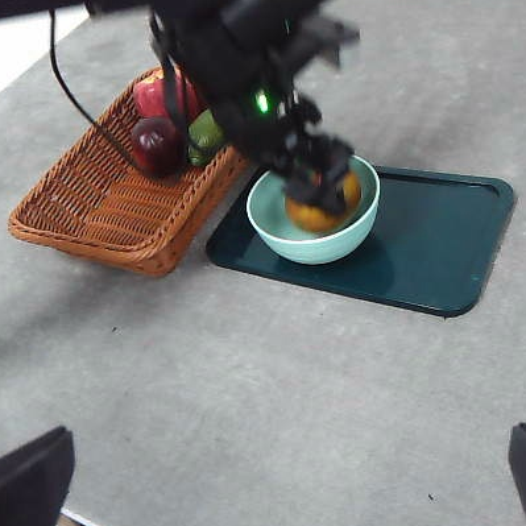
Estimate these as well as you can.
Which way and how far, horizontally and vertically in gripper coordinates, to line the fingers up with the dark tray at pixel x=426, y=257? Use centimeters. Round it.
Right: 12 centimeters, down: 8 centimeters
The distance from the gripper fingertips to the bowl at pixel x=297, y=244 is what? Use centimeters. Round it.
Approx. 38 centimeters
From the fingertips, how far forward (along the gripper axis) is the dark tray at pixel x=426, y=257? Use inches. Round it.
Approx. 16 inches
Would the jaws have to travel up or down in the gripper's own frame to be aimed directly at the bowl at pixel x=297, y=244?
Down
